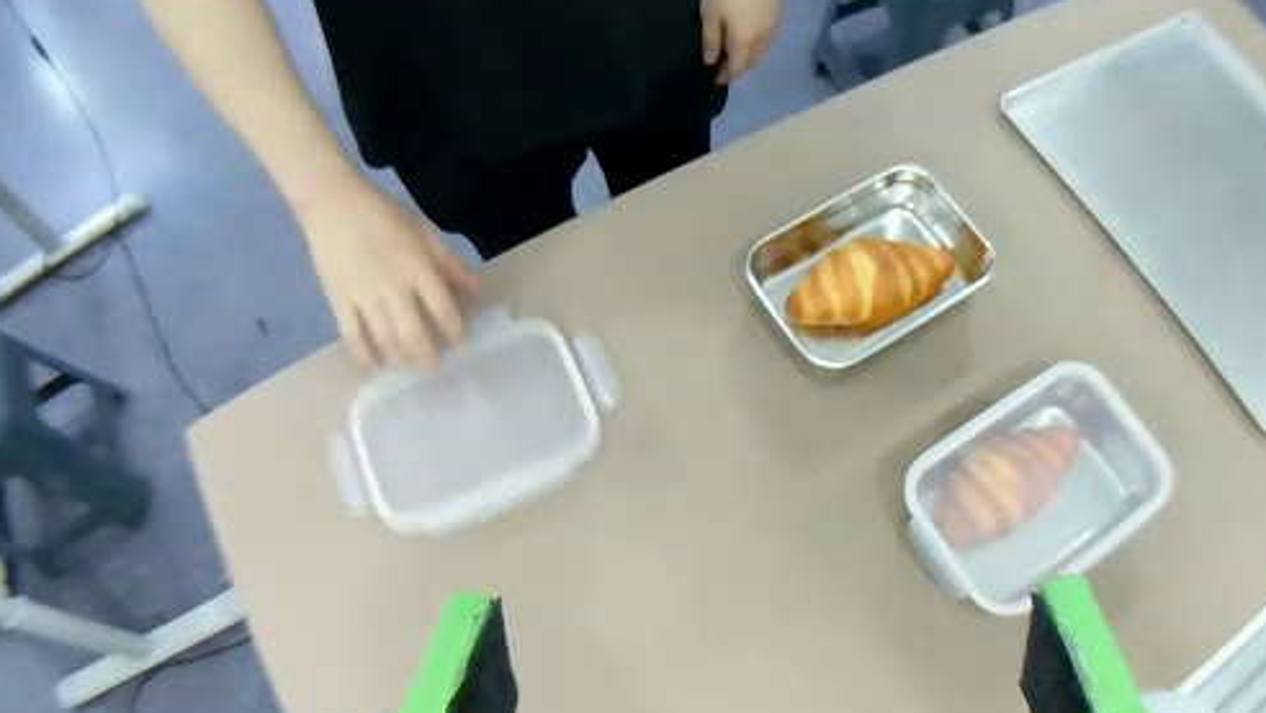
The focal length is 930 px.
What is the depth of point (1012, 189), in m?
0.830
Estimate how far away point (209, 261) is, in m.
1.745
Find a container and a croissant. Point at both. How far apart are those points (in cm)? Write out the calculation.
Container: pixel (1120, 480), depth ≈ 70.6 cm
Croissant: pixel (868, 284), depth ≈ 72.5 cm
Difference in the image plane ≈ 25.5 cm
Depth difference = 72.5 - 70.6 = 1.9 cm
Total distance = √(difference in the image plane² + depth difference²) = √(25.5² + 1.9²) = 25.6 cm
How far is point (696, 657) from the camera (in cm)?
64.7
